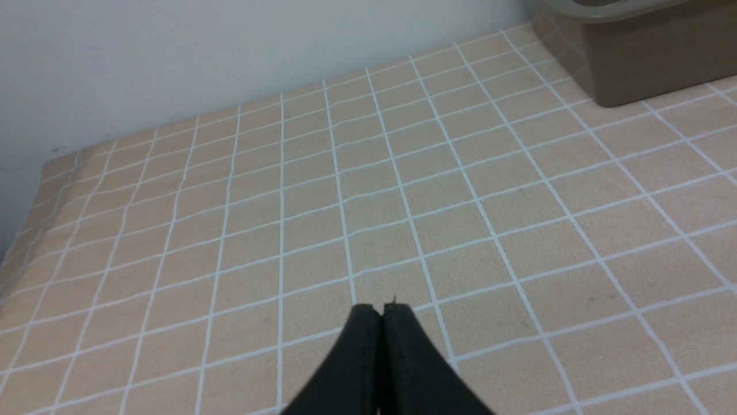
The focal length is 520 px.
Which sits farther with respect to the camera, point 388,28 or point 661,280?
point 388,28

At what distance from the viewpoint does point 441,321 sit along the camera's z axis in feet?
0.959

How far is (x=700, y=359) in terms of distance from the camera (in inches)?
9.45

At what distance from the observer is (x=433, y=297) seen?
1.005 feet

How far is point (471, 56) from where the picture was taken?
1.704 ft

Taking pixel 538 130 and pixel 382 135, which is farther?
pixel 382 135

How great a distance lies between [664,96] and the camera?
391 millimetres

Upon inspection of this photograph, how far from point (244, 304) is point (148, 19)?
0.330 m

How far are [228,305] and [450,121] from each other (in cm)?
23.4

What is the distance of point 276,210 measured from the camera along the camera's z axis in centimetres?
41.1

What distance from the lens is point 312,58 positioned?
1.833 feet

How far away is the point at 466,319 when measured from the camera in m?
0.289

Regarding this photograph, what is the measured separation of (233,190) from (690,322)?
1.131 feet

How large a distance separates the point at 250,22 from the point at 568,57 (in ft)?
1.005

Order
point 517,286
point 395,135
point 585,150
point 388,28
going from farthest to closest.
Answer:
point 388,28 → point 395,135 → point 585,150 → point 517,286

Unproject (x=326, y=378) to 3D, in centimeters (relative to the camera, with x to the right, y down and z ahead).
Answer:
(-0.7, 2.6, 8.4)

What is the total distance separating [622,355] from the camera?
9.88 inches

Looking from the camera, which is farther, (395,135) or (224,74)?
(224,74)

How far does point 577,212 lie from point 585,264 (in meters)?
0.043

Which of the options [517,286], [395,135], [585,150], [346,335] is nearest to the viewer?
[346,335]

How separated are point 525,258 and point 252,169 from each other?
0.261 metres

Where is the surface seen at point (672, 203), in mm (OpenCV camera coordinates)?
(181, -7, 313)

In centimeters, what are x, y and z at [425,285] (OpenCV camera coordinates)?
(3.3, 4.3, 31.5)
